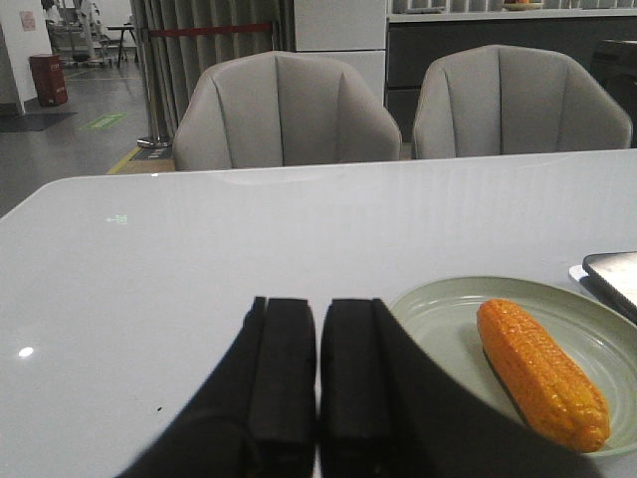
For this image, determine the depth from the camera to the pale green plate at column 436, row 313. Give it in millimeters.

The pale green plate at column 436, row 313 sits about 421 millimeters away.

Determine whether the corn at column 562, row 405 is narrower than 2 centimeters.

No

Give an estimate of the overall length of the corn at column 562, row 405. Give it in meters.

Around 0.118 meters long.

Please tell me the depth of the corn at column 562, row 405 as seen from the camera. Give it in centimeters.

Somewhere near 28.9 centimeters.

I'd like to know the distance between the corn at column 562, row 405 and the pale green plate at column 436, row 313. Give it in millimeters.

I'd say 141 millimeters.

